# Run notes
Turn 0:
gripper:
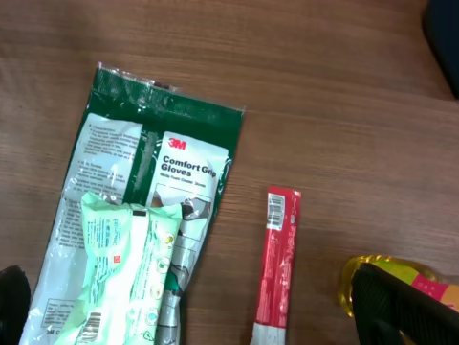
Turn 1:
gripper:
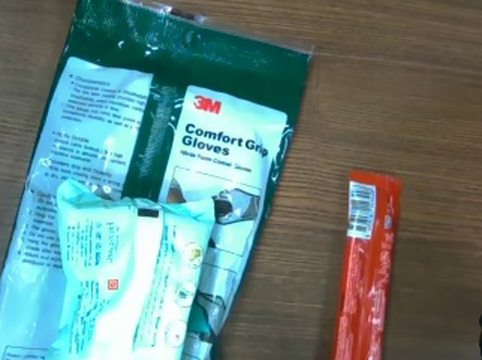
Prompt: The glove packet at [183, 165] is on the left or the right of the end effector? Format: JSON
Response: {"estimate": "left"}

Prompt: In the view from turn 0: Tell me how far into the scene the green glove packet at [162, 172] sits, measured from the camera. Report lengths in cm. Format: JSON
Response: {"estimate_cm": 27.0}

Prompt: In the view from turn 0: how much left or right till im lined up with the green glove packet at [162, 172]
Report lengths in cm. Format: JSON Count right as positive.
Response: {"right_cm": -2.5}

